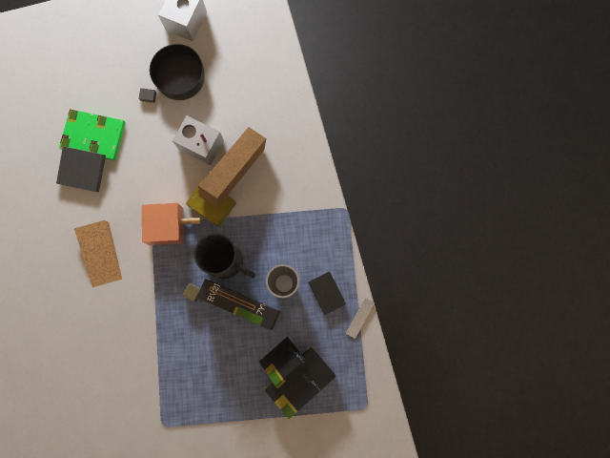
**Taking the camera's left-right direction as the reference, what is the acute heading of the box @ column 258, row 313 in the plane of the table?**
24°

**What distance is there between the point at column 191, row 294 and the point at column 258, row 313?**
14 centimeters

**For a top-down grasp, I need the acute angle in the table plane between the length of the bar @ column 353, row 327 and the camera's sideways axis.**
60°

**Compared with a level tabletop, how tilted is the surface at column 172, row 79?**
0°

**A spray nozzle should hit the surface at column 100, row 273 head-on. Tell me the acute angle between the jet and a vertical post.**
13°

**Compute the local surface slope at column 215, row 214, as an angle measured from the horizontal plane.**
1°

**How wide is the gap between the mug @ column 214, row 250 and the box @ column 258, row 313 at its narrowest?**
1 centimeter

